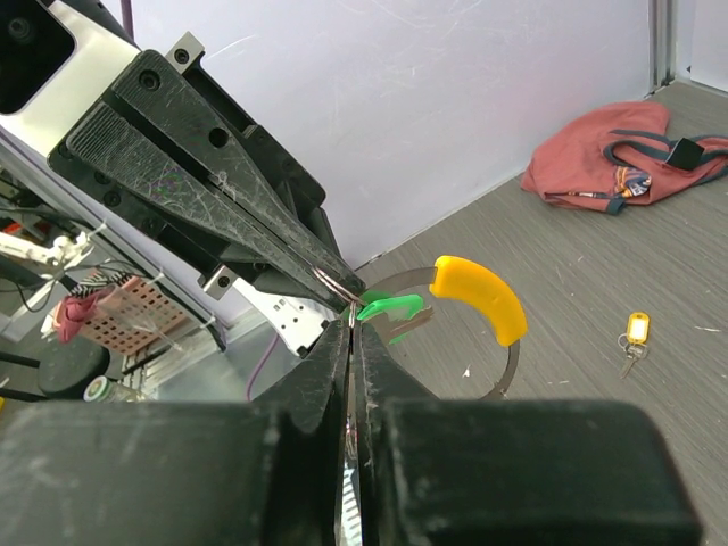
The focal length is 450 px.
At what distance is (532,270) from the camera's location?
68.8 centimetres

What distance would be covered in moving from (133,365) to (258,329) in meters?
0.354

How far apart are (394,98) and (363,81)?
6.2 cm

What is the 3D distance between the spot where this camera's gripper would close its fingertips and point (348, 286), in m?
0.018

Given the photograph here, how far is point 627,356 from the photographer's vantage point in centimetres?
54.4

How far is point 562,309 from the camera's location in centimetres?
62.3

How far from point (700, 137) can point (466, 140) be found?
14.01 inches

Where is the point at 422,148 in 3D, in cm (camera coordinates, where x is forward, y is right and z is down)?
(82.1, 11.9, -23.8)

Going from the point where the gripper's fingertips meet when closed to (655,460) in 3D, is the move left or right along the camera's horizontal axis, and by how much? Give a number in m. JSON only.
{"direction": "right", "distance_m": 0.024}

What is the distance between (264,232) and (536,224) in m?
0.670

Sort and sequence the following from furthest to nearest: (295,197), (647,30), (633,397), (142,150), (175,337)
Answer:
(175,337) → (647,30) → (633,397) → (295,197) → (142,150)

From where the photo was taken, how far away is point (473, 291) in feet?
0.579

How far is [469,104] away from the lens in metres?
0.792

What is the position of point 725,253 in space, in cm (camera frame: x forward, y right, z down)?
(56.7, 47.2, -3.2)

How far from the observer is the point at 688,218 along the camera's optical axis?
2.036ft

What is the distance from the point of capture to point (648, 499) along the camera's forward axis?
30 mm

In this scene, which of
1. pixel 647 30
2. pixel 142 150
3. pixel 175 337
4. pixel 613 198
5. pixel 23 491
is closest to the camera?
pixel 23 491

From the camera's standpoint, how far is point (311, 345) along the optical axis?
1.910 feet

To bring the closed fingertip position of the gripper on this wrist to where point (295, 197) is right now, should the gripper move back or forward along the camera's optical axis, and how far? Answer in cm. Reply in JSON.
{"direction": "forward", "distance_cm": 6.7}

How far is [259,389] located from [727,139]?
2.716 ft

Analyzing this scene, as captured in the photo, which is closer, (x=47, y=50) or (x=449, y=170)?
(x=47, y=50)

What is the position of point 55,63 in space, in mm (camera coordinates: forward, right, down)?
(173, -118, -84)

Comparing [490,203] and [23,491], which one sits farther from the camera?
[490,203]

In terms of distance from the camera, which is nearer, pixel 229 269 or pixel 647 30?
pixel 229 269

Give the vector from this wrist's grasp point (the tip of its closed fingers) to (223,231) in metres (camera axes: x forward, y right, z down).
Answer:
(0.017, -0.048, -0.035)

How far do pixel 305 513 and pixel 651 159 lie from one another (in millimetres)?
781

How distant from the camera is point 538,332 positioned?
24.36 inches
